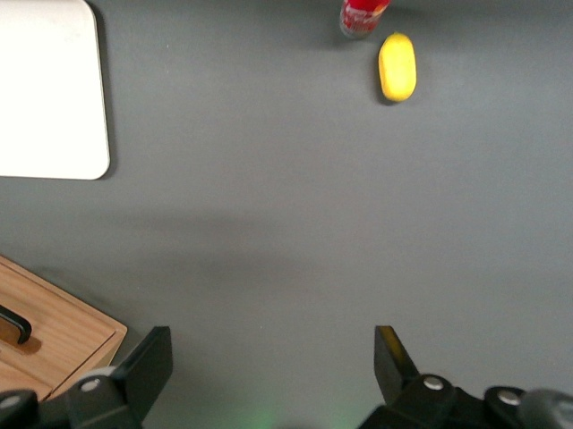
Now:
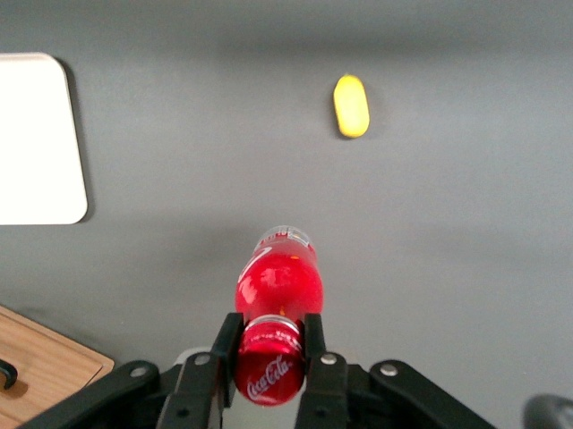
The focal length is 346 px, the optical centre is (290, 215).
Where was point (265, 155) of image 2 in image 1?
[300, 117]
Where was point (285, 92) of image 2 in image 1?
[326, 49]
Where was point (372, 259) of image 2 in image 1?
[404, 235]
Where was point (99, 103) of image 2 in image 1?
[129, 52]
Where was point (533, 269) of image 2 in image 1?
out of view
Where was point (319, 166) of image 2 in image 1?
[356, 132]
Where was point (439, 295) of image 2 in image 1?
[472, 277]
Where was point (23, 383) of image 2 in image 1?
[37, 340]
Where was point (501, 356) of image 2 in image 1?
[533, 346]
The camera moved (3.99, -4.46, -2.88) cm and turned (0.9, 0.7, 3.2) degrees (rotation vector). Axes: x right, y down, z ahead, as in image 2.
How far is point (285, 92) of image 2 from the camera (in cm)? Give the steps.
In image 1: (326, 49)
Lens distortion: small
With the camera's turn undone = (326, 49) rotated by (-0.9, -0.7, -3.2) degrees = (312, 54)
Shift in y = 54 − 92 = -38 px
Pixels from centre = 54 − 215 = -161 px
Depth = (focal length × move down − pixels from centre × move ahead) ÷ shift = (346 × (-4.46) − (-161) × (-2.88)) ÷ (-38) = (-1543.16 − 463.68) ÷ (-38) = -2006.84 ÷ (-38) = 52.8 cm
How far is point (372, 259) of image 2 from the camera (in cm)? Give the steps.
In image 1: (404, 235)
Lens distortion: small
With the camera's turn undone = (404, 235) rotated by (-0.9, -0.7, -3.2) degrees = (401, 234)
Shift in x = 401 − 372 = 29 px
Pixels from centre = 401 − 290 = 111 px
Depth = (focal length × move right − pixels from centre × move ahead) ÷ shift = (346 × 3.99 − 111 × (-2.88)) ÷ 29 = (1380.54 − (-319.68)) ÷ 29 = 1700.22 ÷ 29 = 58.6 cm
